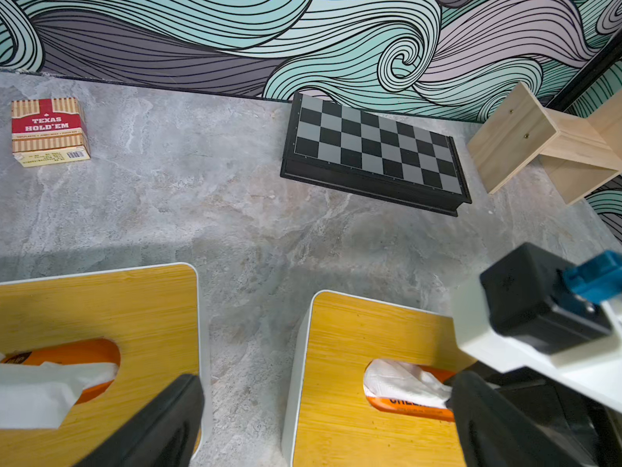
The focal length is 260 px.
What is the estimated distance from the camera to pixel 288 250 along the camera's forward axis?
350 mm

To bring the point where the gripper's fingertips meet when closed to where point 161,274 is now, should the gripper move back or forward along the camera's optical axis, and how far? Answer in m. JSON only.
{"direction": "forward", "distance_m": 0.117}

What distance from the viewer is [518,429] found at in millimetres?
62

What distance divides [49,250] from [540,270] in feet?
1.374

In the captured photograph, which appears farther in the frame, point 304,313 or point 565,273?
point 304,313

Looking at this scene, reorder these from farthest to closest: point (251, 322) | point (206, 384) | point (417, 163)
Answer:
point (417, 163)
point (251, 322)
point (206, 384)

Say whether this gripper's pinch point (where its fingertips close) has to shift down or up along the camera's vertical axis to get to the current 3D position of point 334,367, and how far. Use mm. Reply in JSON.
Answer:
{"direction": "down", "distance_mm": 56}

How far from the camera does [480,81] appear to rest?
57.9cm

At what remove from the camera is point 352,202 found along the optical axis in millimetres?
413

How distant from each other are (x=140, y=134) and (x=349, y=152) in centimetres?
30.7

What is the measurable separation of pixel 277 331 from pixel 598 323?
10.25 inches

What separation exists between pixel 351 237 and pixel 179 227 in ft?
0.744

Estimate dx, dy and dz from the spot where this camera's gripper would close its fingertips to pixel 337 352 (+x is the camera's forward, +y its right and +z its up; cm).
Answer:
(13.3, 1.8, -4.6)

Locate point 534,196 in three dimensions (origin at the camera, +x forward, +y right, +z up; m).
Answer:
(0.521, 0.470, 0.072)

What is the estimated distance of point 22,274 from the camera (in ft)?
0.913

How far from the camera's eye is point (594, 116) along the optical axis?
0.496 meters

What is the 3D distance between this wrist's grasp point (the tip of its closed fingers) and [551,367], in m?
0.105

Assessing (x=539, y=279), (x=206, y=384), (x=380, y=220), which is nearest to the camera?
(x=539, y=279)

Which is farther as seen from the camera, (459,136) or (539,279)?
(459,136)

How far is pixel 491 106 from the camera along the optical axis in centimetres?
63.9

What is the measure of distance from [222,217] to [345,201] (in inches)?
7.17

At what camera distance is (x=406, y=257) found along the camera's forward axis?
381 millimetres

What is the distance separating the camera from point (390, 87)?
21.91 inches

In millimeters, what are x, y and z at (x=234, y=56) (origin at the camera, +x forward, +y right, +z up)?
(464, -130, 284)

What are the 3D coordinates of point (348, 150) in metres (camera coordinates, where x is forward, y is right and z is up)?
(0.415, 0.062, 0.123)

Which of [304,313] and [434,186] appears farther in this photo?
[434,186]

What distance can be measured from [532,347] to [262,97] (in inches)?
21.49
